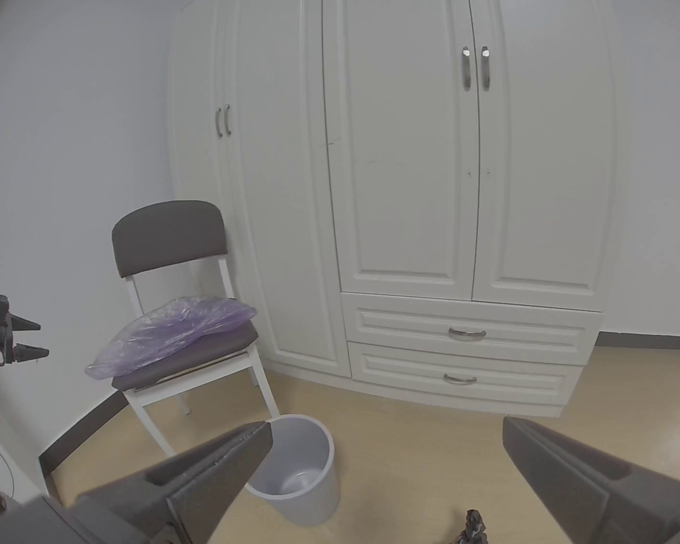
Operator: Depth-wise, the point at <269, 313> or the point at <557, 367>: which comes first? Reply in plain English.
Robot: Between the point at <557, 367> and the point at <269, 313>, the nearer to the camera turns out to be the point at <557, 367>.
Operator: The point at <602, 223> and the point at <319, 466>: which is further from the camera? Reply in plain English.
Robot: Of the point at <602, 223> and the point at <319, 466>, the one farther from the camera is the point at <319, 466>.
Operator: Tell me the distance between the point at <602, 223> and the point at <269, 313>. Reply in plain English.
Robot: The vector from the point at <602, 223> to the point at <269, 313> has a length of 44.2 inches.
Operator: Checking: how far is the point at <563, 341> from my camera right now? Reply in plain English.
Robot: From the viewpoint of this photo, the point at <563, 341> is 20.5 inches away.
